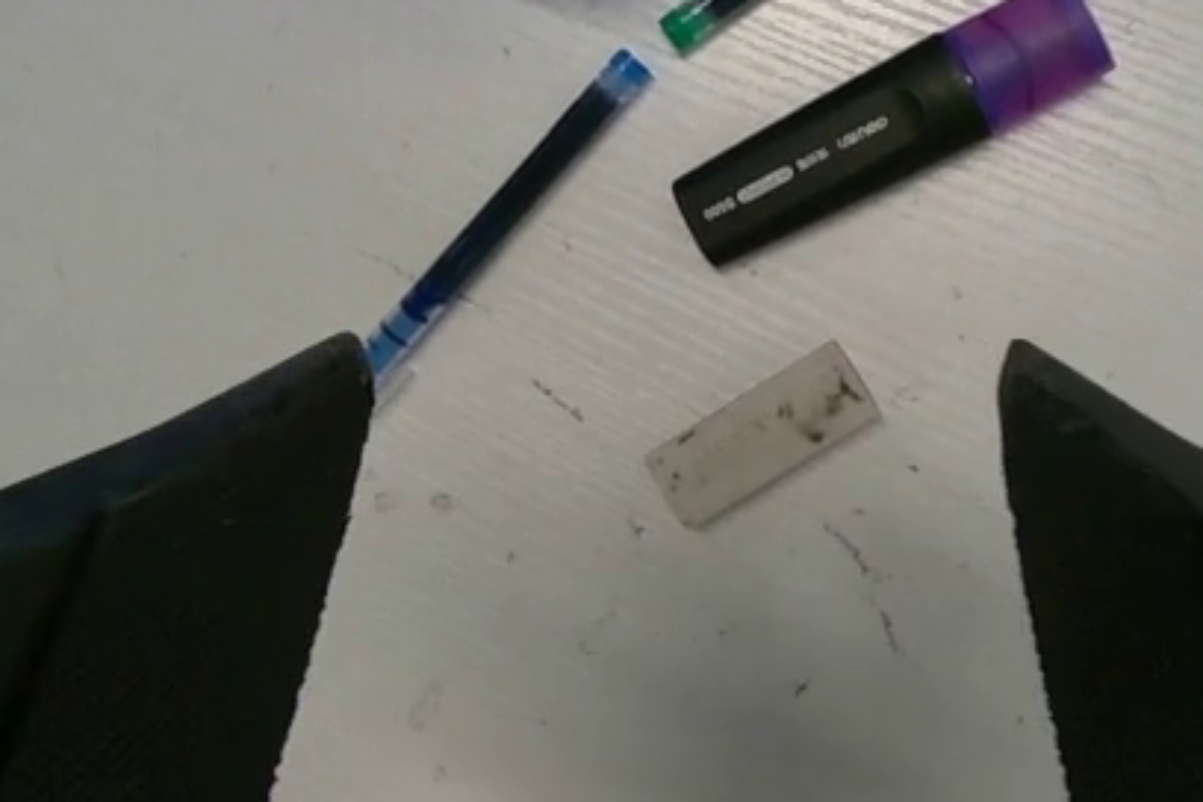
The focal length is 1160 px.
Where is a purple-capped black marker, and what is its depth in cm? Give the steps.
Location: (1027, 54)
Endpoints: (687, 224), (1094, 21)
Apparent size = sqrt((1094 - 687)^2 + (224 - 21)^2) = 455 px
Actual size ≈ 10.4 cm
Depth = focal length * actual size / apparent size = 1160 * 10.4 / 455 = 26.5 cm
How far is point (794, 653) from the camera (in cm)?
28.1
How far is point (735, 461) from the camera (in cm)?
27.2
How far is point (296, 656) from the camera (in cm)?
12.9
